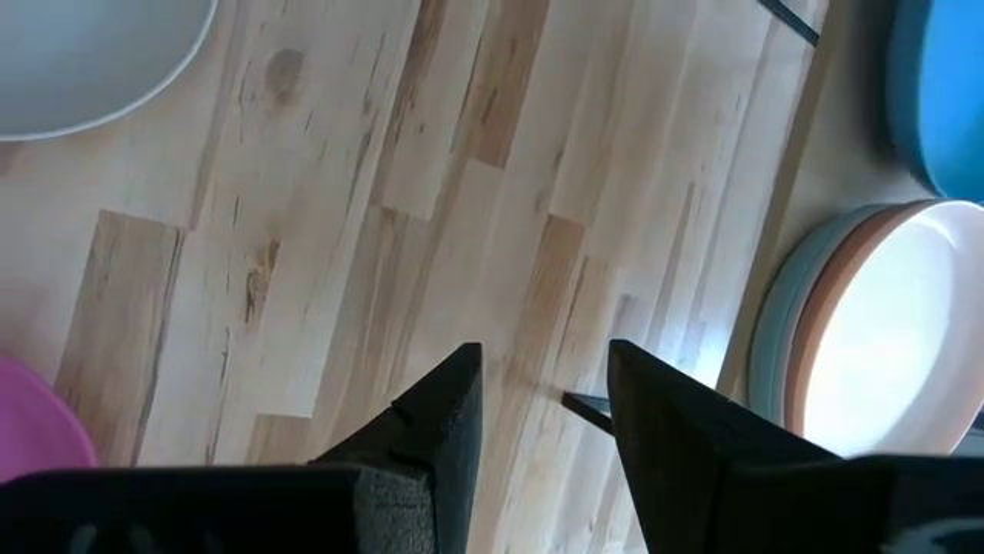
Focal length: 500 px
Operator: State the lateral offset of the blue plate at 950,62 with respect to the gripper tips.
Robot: Right by 0.281 m
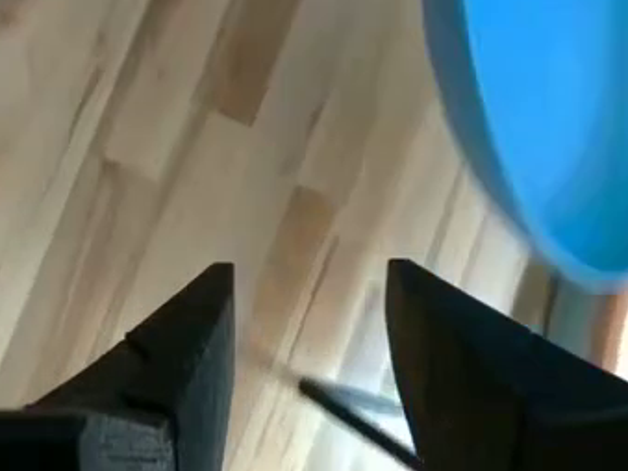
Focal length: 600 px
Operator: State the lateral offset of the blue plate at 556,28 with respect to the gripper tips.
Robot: Right by 0.116 m
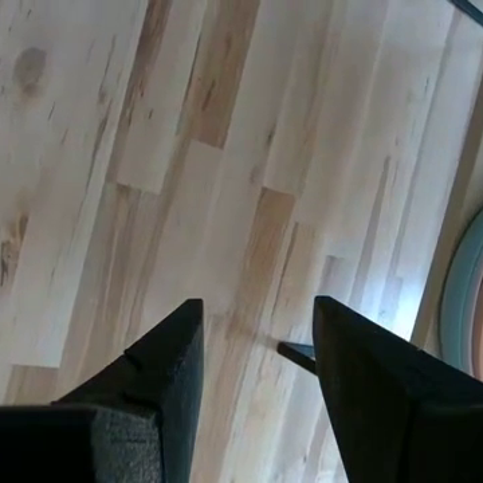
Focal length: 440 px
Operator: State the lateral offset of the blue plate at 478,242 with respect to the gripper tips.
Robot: Right by 0.156 m
